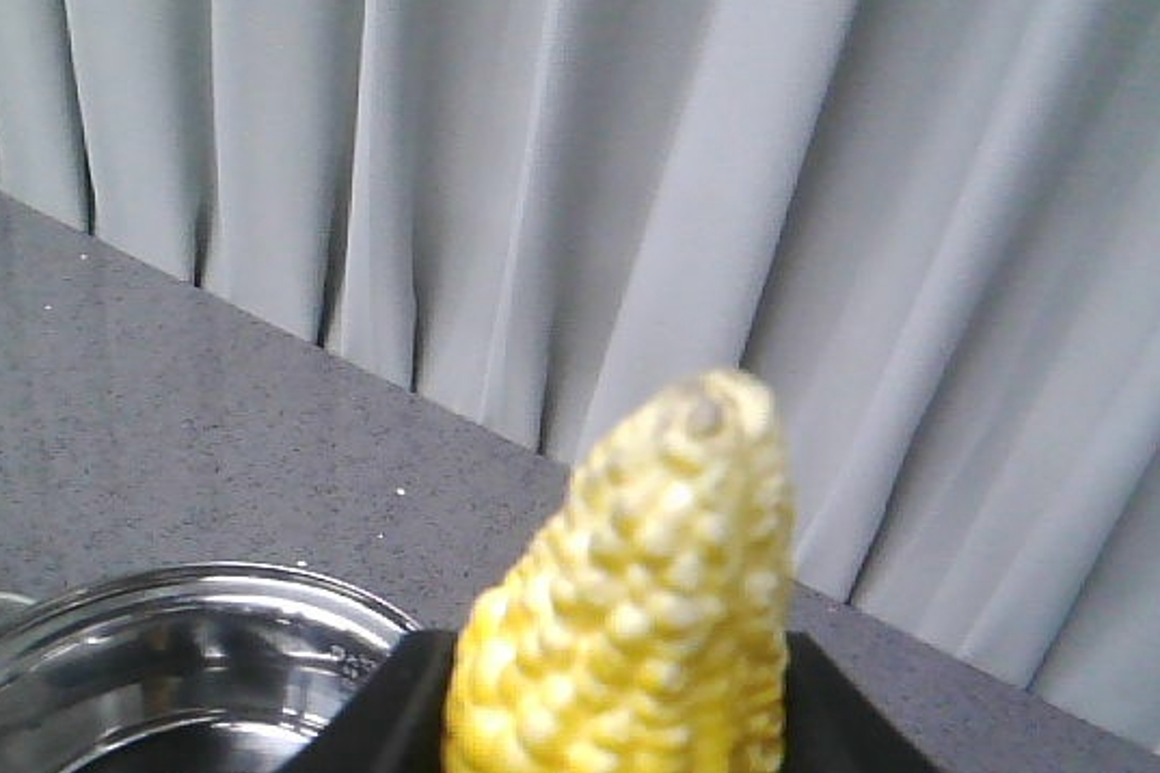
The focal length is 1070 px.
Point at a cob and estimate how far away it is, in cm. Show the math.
Pixel: (614, 713)
Opposite edges: (454, 671), (780, 703)
Apparent size = sqrt((780 - 454)**2 + (703 - 671)**2) = 328 px
Real size ~ 3.1 cm
Depth = focal length * real size / apparent size = 1070 * 3.1 / 328 = 10.1 cm
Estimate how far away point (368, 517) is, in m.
0.718
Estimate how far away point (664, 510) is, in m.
0.093
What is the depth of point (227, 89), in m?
0.757
